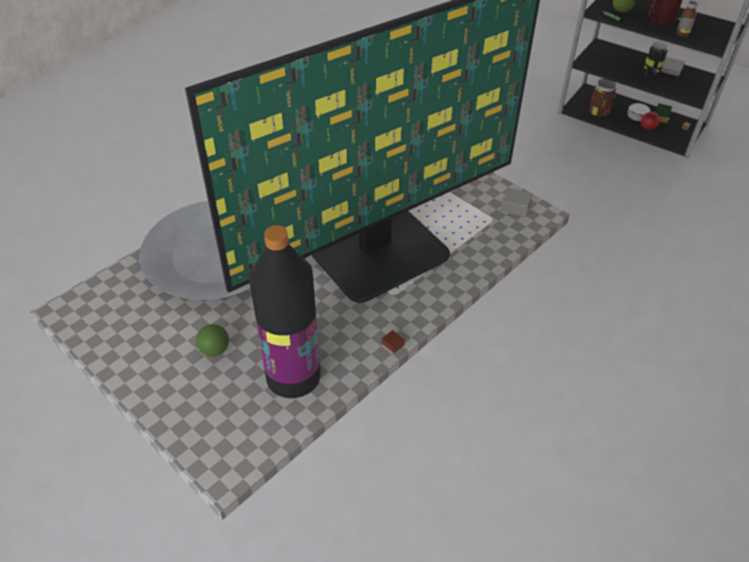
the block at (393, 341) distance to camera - 1.21 metres
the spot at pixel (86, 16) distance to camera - 3.33 metres
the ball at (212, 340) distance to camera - 1.17 metres
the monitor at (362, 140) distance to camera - 1.15 metres
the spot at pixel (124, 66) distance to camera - 3.32 metres
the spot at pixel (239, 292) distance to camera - 1.27 metres
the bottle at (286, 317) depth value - 1.01 metres
